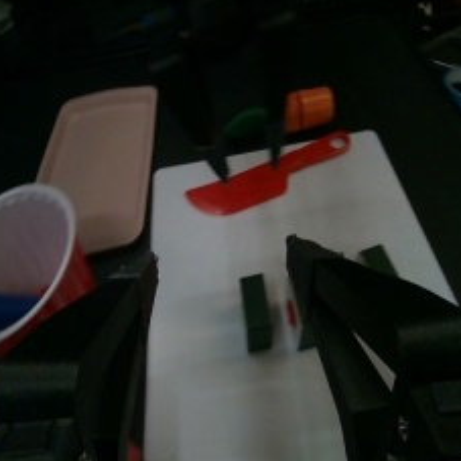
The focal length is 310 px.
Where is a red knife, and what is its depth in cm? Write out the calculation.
Pixel: (260, 183)
Edges: (197, 207), (348, 147)
Span in pixels = sqrt((348 - 197)^2 + (207 - 147)^2) = 162 px
True span: about 16.2 cm
Depth = focal length * true span / span in pixels = 310 * 16.2 / 162 = 31.0 cm
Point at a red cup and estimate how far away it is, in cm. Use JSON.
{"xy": [23, 242], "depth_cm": 23.8}
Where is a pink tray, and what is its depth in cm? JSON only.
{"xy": [100, 147], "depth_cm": 37.7}
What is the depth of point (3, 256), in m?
0.230
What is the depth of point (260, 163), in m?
0.331
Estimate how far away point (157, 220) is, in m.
0.313
